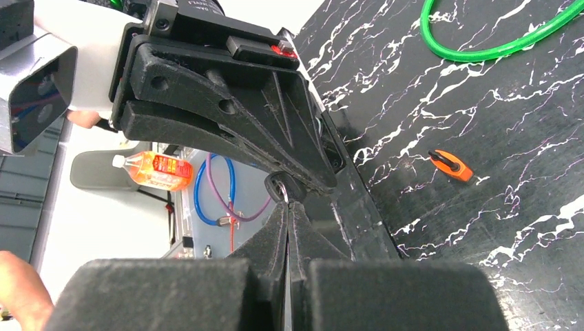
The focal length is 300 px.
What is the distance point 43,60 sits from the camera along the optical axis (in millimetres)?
114

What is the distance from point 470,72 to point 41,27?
432 mm

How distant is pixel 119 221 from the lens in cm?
232.9

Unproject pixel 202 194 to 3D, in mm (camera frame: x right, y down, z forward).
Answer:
(-245, 72, 816)

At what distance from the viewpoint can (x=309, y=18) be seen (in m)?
0.667

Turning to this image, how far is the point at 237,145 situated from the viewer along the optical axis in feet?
0.557

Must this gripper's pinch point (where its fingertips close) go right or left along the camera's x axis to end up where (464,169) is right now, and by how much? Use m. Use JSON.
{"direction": "right", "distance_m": 0.197}

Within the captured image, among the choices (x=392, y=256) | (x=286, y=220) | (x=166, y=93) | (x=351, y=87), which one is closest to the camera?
(x=286, y=220)

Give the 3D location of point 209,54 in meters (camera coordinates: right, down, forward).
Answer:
(-0.042, -0.057, 0.149)

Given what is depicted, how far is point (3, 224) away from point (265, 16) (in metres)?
2.183

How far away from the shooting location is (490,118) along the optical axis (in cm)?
35.5

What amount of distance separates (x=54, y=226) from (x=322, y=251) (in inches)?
100.73

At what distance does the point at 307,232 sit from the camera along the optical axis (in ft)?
0.329

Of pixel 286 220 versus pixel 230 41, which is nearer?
pixel 286 220

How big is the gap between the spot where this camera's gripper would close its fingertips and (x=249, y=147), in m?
0.041

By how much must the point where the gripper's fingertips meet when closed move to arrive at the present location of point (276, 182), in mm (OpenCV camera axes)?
(-2, -9, 29)

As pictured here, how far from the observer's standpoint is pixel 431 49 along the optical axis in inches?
16.88

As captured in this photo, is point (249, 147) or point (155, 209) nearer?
point (249, 147)

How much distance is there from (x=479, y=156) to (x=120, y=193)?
8.693 ft

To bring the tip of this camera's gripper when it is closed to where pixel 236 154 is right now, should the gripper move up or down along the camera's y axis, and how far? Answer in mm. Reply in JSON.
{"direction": "up", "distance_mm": 26}

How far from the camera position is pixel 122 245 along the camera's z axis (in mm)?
2270

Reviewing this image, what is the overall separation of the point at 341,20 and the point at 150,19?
537 mm

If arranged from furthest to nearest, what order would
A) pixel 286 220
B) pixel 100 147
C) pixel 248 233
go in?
pixel 100 147, pixel 248 233, pixel 286 220

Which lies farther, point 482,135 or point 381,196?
point 381,196

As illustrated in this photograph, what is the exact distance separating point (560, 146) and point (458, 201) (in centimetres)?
11.2

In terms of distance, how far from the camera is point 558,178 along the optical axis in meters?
0.298

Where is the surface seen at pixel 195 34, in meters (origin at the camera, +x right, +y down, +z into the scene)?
(-0.049, -0.067, 0.150)
